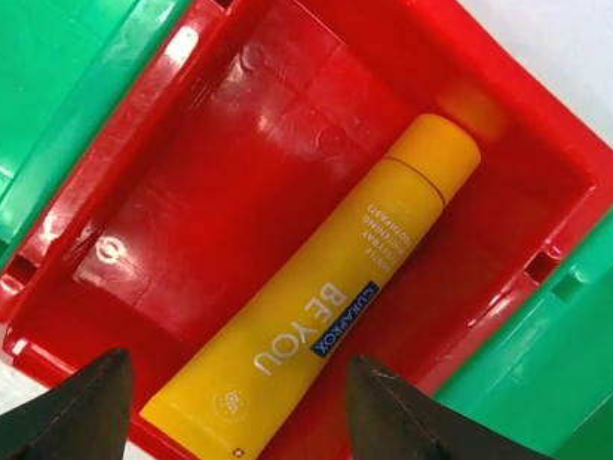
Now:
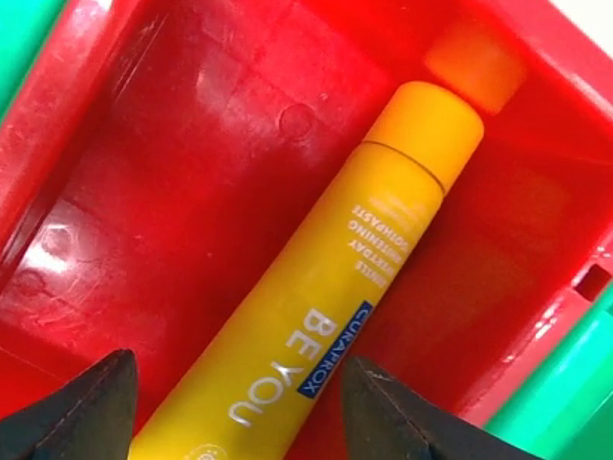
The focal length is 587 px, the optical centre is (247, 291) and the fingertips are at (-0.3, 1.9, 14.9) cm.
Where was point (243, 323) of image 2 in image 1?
[272, 292]
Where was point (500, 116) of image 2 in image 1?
[494, 147]
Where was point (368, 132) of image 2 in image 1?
[388, 150]
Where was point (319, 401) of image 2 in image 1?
[328, 362]
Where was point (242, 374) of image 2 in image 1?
[267, 330]
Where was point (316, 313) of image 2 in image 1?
[331, 286]
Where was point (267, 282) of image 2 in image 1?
[295, 261]
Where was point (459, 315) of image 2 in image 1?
[444, 296]
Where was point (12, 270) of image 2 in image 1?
[98, 236]
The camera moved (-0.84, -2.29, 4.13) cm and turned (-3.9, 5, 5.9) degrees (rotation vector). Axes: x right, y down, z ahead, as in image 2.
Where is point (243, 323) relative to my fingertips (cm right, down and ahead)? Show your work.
Match in image 1: (272, 292)
Lens distortion: small
With the camera's turn undone = (272, 292) rotated by (3.9, -5, -5.9) degrees = (219, 252)
Shift in y = 252 - 323 = -71 px
Pixels from centre = 252 - 291 = -39 px
Depth = (focal length × move down - pixels from centre × move ahead) / shift = (587 × (-2.29) - (-39) × 4.13) / (-71) = (-1344.23 - (-161.07)) / (-71) = -1183.16 / (-71) = 16.7 cm
Right of the camera = (x - centre x) × depth / focal length = (243 - 247) × 16.7 / 587 = -0.1 cm
Down from the camera = (y - centre y) × depth / focal length = (323 - 291) × 16.7 / 587 = 0.9 cm
From the fingertips = (right, down, depth) - fingertips = (-0.1, 0.9, 16.7) - (-0.3, 1.9, 14.9) = (0.2, -1.0, 1.8) cm
Would closing now pinch that exact spot? no
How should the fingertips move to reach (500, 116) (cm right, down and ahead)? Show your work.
Match in image 1: (494, 147)
Lens distortion: small
With the camera's turn undone = (494, 147) rotated by (3.9, -5, -5.9) degrees = (422, 87)
Shift in x = 422 - 500 = -78 px
Pixels from centre = 422 - 247 = 175 px
Depth = (focal length × move right - pixels from centre × move ahead) / shift = (587 × (-0.84) - 175 × 4.13) / (-78) = (-493.08 - 722.75) / (-78) = -1215.83 / (-78) = 15.6 cm
Right of the camera = (x - centre x) × depth / focal length = (500 - 247) × 15.6 / 587 = 6.7 cm
Down from the camera = (y - centre y) × depth / focal length = (116 - 291) × 15.6 / 587 = -4.7 cm
From the fingertips = (right, down, depth) - fingertips = (6.7, -4.7, 15.6) - (-0.3, 1.9, 14.9) = (7.0, -6.6, 0.7) cm
Would closing now pinch that exact spot? no
